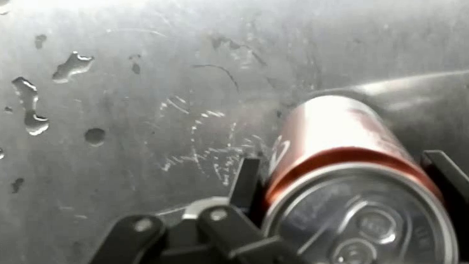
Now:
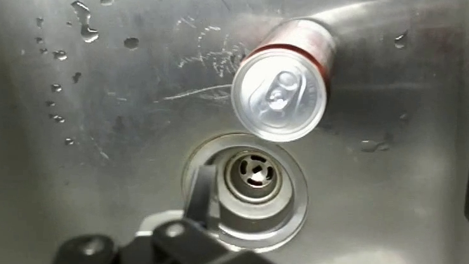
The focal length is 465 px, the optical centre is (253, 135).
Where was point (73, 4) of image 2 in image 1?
[15, 81]
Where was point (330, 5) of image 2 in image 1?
[393, 78]
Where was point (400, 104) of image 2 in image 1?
out of view
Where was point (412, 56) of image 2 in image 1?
out of view
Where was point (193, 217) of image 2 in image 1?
on the gripper
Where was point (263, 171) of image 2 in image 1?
out of view
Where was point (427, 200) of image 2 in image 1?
out of view
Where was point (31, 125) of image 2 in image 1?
out of view
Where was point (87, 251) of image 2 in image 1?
on the gripper
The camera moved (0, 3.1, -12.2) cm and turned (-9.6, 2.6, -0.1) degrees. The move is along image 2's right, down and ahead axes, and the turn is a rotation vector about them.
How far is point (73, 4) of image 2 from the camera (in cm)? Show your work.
Same point in image 1: (15, 81)
Lens distortion: small
Without the rotation = (15, 81) rotated by (9.6, -2.6, 0.1) degrees = (-21, -3)
Disparity in x = -21 - 73 = -94 px
Pixels from centre = -21 - 253 = -274 px
Depth = (focal length * move right - pixels from centre * move ahead) / disparity = (465 * 0 - (-274) * (-12.2)) / (-94) = (0 - 3342.8) / (-94) = -3342.8 / (-94) = 35.6 cm
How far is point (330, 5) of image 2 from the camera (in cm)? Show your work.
Same point in image 1: (393, 78)
Lens distortion: small
Without the rotation = (393, 78) rotated by (9.6, -2.6, 0.1) degrees = (375, -2)
Disparity in x = 375 - 330 = 45 px
Pixels from centre = 375 - 253 = 122 px
Depth = (focal length * move right - pixels from centre * move ahead) / disparity = (465 * 0 - 122 * (-12.2)) / 45 = (0 - (-1488.4)) / 45 = 1488.4 / 45 = 33.1 cm
